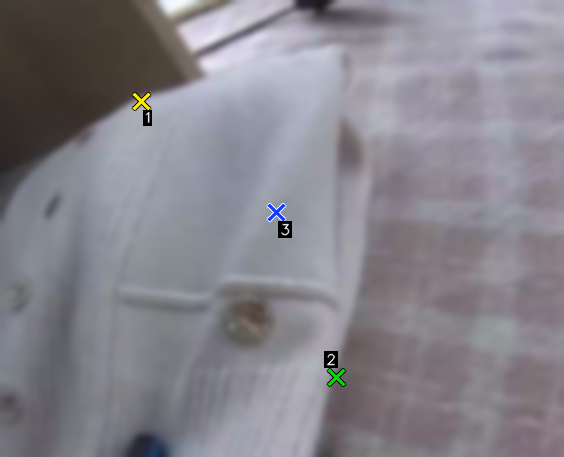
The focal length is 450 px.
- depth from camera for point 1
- 164 mm
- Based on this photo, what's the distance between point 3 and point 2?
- 52 mm
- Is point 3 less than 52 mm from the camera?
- no
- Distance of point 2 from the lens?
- 127 mm
